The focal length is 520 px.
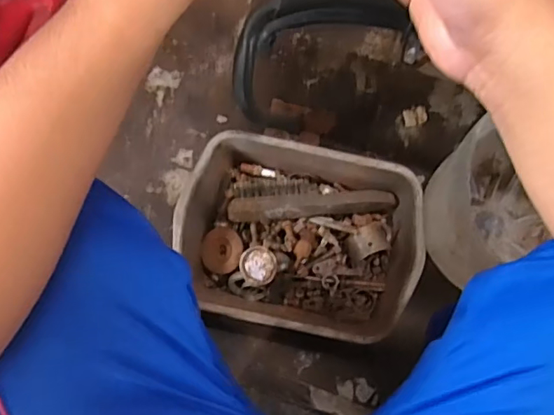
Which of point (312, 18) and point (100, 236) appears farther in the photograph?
point (312, 18)

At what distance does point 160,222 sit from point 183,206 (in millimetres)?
138

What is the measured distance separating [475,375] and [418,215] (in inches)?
14.27

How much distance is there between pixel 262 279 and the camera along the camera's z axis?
2.495ft

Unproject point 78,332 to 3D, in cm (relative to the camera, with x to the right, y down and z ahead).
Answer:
(-13.2, 8.4, 34.8)

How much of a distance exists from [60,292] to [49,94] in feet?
0.47

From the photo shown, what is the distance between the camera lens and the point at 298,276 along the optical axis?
774mm

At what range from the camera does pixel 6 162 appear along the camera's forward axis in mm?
264

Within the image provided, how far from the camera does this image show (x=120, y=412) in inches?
13.96

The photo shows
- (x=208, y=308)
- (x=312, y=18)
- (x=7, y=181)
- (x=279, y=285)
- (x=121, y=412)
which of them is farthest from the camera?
(x=279, y=285)

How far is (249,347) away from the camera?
0.82m

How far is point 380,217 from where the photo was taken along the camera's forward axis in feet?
2.65

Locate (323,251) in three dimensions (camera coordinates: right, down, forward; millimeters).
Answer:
(70, 66, 774)

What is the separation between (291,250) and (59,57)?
0.54 m

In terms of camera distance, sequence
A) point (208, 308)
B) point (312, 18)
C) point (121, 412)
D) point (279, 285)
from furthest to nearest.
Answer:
point (279, 285), point (208, 308), point (312, 18), point (121, 412)

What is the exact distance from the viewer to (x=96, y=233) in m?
0.37

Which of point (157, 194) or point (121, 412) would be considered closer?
point (121, 412)

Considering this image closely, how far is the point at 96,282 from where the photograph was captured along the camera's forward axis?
357mm

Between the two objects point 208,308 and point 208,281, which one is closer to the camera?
point 208,308

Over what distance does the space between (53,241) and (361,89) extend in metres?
0.67

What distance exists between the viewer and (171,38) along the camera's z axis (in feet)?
2.95

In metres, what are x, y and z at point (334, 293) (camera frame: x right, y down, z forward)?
(0.087, 0.131, 0.779)

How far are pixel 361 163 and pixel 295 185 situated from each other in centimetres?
10.6
